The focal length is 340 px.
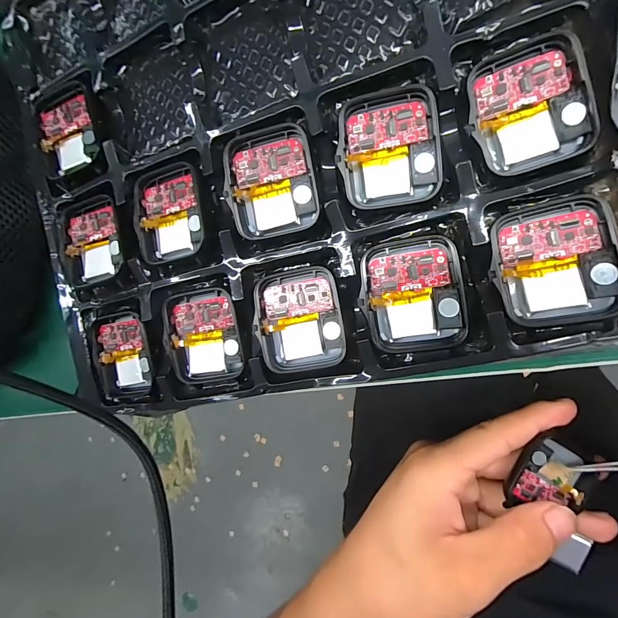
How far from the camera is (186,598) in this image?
1.06m

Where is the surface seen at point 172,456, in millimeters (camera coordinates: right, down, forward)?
(-383, 417, 1029)

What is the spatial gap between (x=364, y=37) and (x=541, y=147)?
7.9 centimetres

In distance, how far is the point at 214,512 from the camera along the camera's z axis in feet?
3.38

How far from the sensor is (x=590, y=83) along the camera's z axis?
105 millimetres

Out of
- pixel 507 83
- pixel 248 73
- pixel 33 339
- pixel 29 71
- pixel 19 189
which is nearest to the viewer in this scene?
pixel 507 83

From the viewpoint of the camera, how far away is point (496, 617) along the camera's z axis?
0.792 ft

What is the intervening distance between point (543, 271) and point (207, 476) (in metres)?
1.08

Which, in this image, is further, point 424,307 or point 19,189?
point 19,189

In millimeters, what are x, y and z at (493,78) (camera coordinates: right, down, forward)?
(67, -83, 116)

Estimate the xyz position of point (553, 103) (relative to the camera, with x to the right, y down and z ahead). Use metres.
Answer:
(0.086, -0.072, 0.113)

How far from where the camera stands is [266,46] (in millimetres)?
140

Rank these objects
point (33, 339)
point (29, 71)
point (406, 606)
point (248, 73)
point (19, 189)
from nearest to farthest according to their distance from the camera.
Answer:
point (248, 73), point (406, 606), point (29, 71), point (19, 189), point (33, 339)

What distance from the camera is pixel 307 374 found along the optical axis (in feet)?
0.48

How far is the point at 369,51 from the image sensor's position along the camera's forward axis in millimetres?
128

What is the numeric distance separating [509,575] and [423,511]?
0.142 feet

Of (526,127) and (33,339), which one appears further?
(33,339)

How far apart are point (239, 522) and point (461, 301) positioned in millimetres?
1108

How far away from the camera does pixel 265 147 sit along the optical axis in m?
0.14

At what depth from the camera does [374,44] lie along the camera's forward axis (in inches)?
5.02

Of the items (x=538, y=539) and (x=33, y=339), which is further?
(x=33, y=339)

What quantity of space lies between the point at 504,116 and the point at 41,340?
0.31 metres

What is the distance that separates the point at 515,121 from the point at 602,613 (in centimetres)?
31.0
